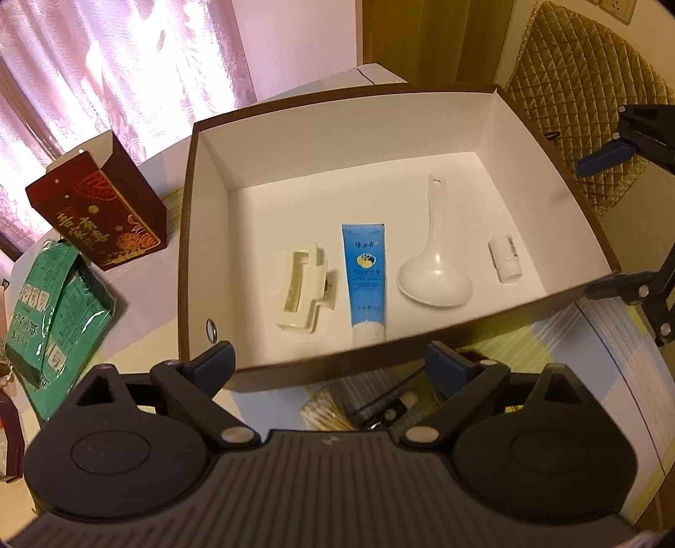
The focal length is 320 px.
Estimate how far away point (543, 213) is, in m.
0.27
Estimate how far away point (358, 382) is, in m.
0.27
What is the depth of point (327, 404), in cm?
23.9
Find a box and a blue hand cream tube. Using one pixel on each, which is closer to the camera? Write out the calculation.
Box: at (275, 178), depth ~ 36.9 cm
Blue hand cream tube: at (364, 240), depth ~ 32.4 cm
Compare the depths: 32.4 < 36.9
Closer: blue hand cream tube
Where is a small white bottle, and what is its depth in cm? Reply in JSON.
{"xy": [505, 256], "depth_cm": 28.6}
